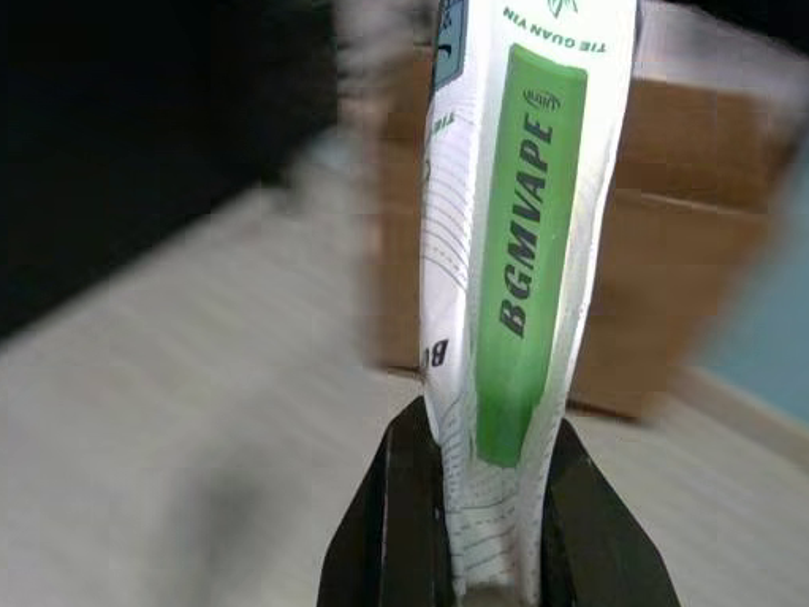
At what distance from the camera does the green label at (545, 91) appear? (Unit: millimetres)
Approximately 71 mm.

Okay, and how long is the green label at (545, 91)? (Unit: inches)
Approximately 1.8 in.

